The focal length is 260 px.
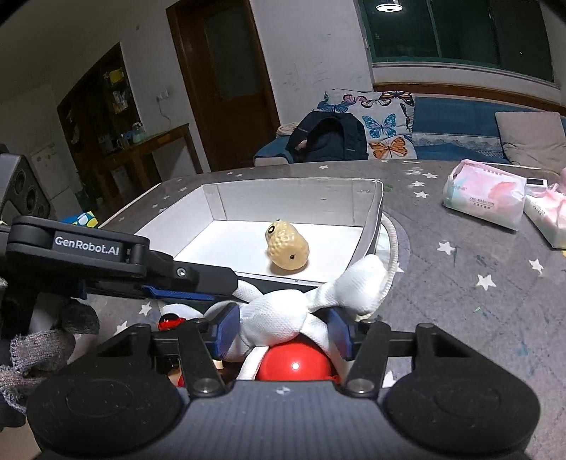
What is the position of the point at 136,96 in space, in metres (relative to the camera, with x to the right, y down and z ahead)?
(-1.662, -1.685, 2.273)

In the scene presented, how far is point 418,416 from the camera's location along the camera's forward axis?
0.038m

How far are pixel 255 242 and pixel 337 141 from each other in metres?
1.080

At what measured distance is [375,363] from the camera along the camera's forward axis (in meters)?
0.062

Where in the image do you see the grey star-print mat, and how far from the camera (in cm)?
(460,269), 23.4 cm

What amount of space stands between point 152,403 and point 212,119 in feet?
8.907

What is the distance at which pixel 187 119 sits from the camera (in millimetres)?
2282

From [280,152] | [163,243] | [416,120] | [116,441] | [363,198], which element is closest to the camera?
[116,441]

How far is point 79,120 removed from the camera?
2.884 m

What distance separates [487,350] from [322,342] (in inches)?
5.93

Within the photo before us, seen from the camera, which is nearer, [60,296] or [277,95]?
[60,296]

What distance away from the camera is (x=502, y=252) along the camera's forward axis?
232mm

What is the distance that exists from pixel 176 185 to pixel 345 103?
1278 mm

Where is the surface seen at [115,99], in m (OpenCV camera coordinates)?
(-2.179, -1.894, 2.499)

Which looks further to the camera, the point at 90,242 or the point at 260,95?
the point at 260,95

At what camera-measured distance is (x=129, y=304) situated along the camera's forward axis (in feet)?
1.013

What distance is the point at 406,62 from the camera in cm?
169.1

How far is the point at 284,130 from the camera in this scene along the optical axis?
1555 millimetres
